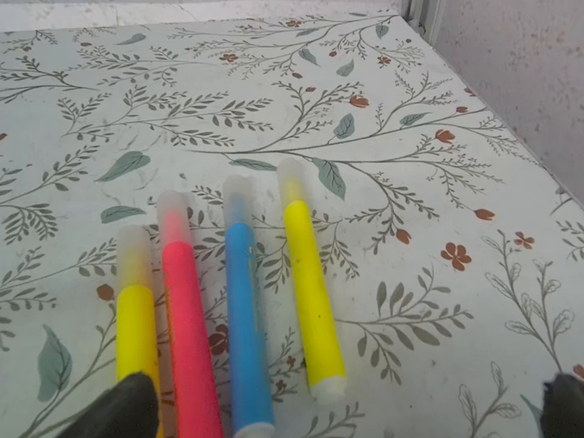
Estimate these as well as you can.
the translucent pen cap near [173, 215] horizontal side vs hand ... Left
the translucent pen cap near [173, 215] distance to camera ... 21.8 cm
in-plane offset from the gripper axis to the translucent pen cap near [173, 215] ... Left: 9.4 cm, then down: 3.3 cm
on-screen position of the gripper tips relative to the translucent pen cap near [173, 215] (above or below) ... Below
